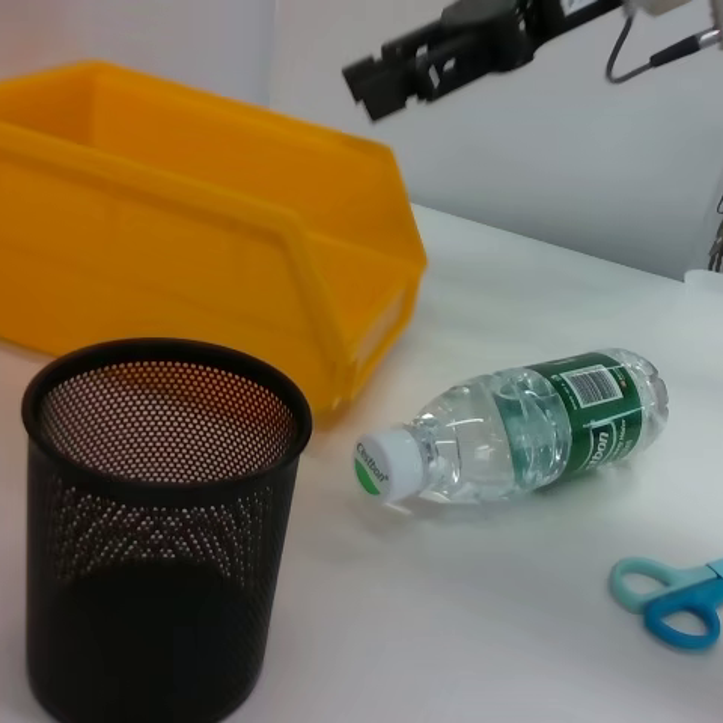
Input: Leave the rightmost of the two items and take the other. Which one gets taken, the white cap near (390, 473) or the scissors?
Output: the white cap
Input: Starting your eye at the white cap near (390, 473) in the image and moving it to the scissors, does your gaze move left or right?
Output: right
